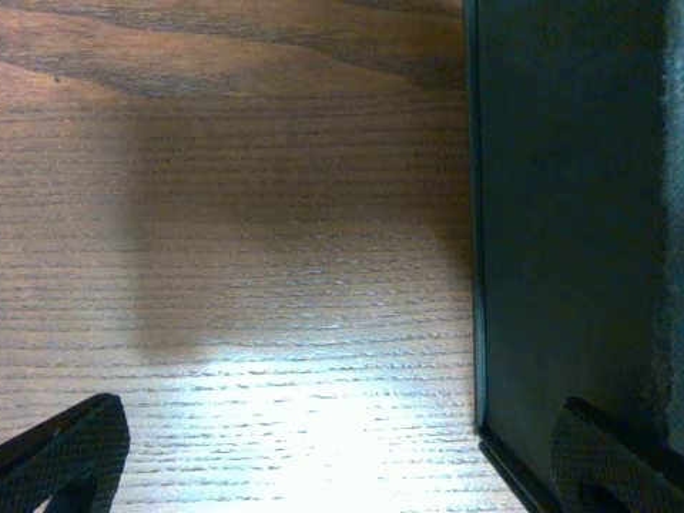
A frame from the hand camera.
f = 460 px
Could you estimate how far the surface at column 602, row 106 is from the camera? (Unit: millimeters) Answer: 85 millimeters.
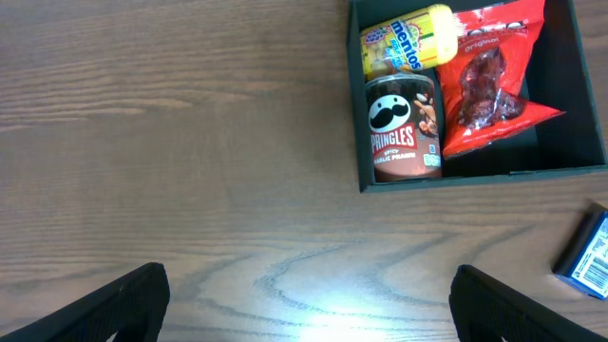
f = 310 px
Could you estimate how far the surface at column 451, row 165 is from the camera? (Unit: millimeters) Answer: 340 millimeters.
